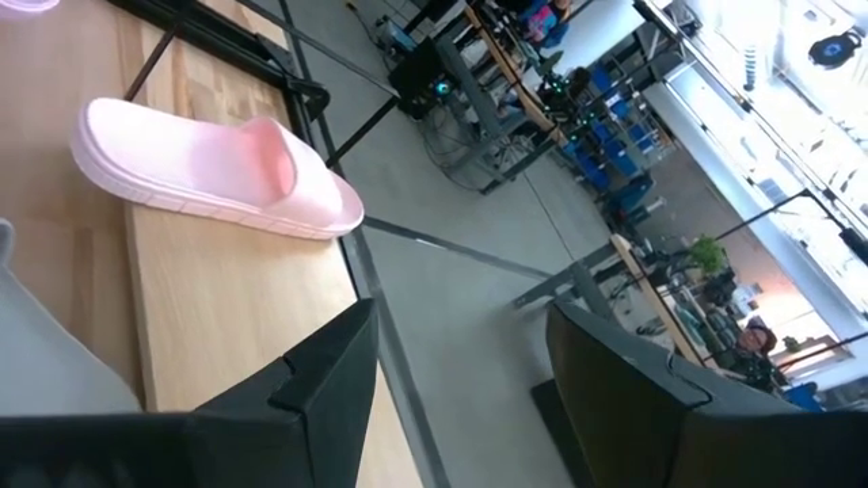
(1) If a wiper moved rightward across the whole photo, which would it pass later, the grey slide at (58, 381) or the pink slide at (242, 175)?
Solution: the pink slide
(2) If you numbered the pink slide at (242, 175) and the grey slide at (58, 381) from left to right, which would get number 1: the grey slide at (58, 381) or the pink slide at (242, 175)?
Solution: the grey slide
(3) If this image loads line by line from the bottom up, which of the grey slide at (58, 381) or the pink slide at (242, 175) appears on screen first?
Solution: the grey slide
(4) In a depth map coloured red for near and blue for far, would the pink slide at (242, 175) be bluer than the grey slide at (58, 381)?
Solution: yes
